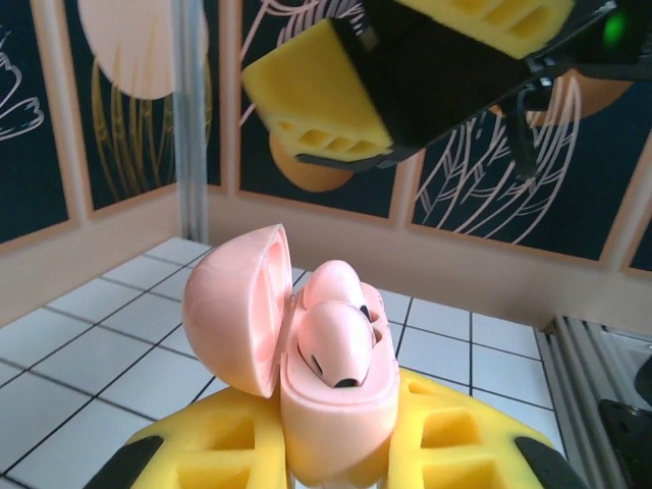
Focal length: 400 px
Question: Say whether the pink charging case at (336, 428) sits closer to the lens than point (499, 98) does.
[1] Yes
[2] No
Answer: [1] Yes

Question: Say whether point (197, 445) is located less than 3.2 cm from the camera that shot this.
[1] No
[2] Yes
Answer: [1] No

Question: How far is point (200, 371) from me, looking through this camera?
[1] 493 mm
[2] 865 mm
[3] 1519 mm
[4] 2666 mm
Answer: [1] 493 mm

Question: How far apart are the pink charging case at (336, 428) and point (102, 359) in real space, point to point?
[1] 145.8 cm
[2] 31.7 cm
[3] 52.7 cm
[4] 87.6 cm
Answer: [3] 52.7 cm

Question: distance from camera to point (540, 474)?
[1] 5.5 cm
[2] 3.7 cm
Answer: [1] 5.5 cm

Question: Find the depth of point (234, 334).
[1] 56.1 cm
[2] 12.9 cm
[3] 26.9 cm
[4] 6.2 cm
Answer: [4] 6.2 cm

